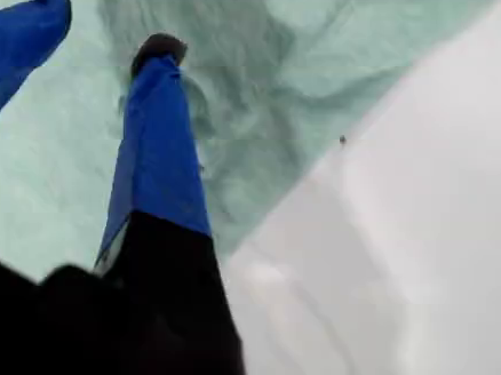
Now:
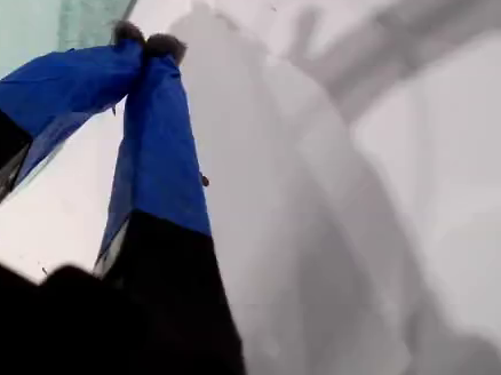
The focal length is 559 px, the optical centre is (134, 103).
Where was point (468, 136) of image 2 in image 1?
out of view
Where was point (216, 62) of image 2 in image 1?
[261, 309]
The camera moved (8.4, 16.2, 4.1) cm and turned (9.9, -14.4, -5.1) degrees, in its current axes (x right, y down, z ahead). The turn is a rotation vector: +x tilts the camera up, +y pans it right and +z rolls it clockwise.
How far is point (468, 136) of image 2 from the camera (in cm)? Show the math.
Match in image 1: out of view, so can't triangulate
Depth ≈ 13.6 cm
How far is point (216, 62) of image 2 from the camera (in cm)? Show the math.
Match in image 1: (261, 309)
Lens distortion: small
With the camera's turn undone = (261, 309) rotated by (-9.9, 14.4, 5.1) degrees = (413, 475)
Parallax in y = 475 − 62 = 413 px
Pixels from centre = 475 − 103 = 372 px
Depth = (focal length × move down − pixels from centre × move ahead) / parallax = (559 × 16.2 − 372 × 4.1) / 413 = (9055.8 − 1525.2) / 413 = 7530.6 / 413 = 18.2 cm
